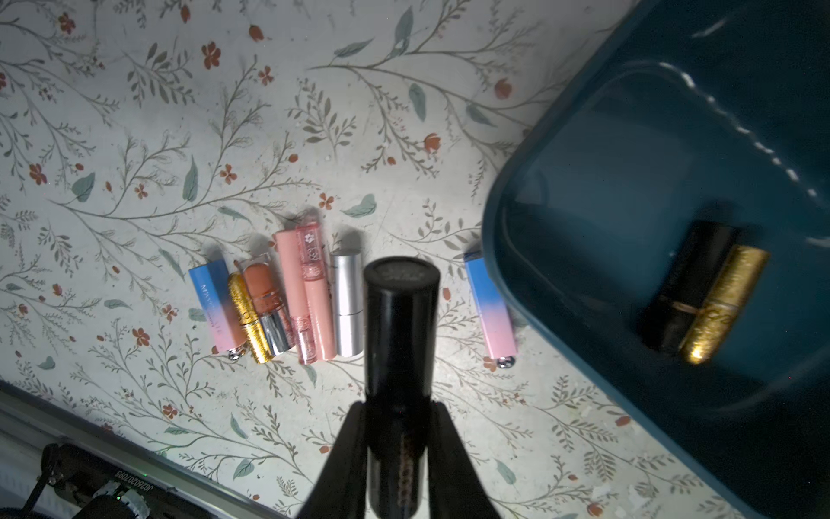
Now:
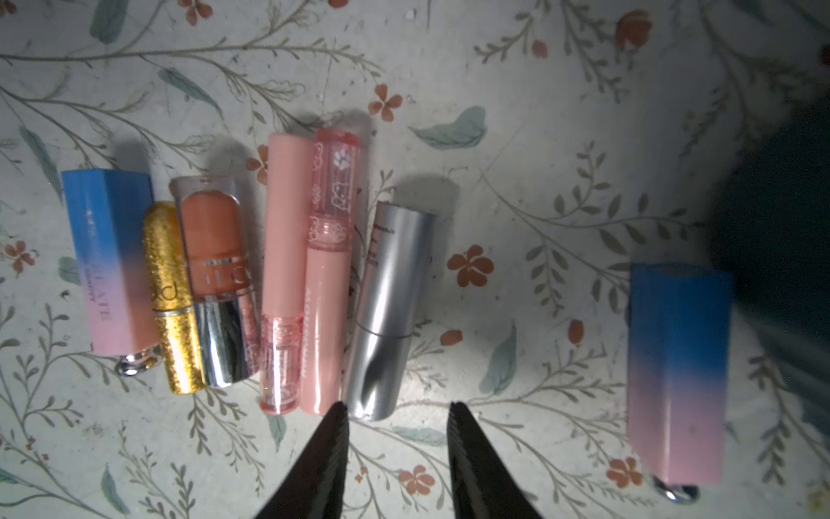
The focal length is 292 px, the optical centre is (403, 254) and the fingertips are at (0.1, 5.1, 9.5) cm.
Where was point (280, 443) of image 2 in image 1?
[315, 383]
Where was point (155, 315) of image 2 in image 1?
[242, 327]
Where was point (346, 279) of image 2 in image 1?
[325, 291]
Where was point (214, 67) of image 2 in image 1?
[243, 201]
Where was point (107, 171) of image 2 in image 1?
[207, 264]
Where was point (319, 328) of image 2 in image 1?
[317, 318]
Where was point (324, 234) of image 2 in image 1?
[310, 273]
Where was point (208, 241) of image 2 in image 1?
[258, 287]
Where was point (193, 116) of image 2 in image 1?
[238, 226]
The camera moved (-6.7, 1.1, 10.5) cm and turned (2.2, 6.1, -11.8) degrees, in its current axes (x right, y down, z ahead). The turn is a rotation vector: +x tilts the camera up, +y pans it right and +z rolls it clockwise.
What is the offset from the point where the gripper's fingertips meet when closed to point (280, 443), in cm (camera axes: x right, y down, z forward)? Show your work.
Match in image 1: (315, 383)
Lens distortion: small
With the camera's turn undone = (315, 383) rotated by (-2.2, -6.1, 11.8) degrees = (250, 377)
Disparity in y = 377 - 443 = -66 px
Pixels from centre = 377 - 254 = 123 px
Depth = (focal length * move down - pixels from centre * move ahead) / disparity = (292 * 1.1 - 123 * 10.5) / (-66) = (321.2 - 1291.5) / (-66) = -970.3 / (-66) = 14.7 cm
Right of the camera ≈ -6.2 cm
Down from the camera ≈ 8.9 cm
From the fingertips = (right, down, depth) - fingertips = (-6.2, 8.9, 14.7) - (0.1, 5.1, 9.5) = (-6.3, 3.8, 5.2) cm
Between the fingers? no
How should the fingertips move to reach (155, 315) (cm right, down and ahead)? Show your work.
Match in image 1: (242, 327)
Lens distortion: small, but non-square pixels can throw off triangulation
Estimated depth ≈ 11.5 cm
Right of the camera ≈ -9.8 cm
Down from the camera ≈ 2.2 cm
From the fingertips = (right, down, depth) - fingertips = (-9.8, 2.2, 11.5) - (0.1, 5.1, 9.5) = (-9.9, -2.9, 2.0) cm
Between the fingers? no
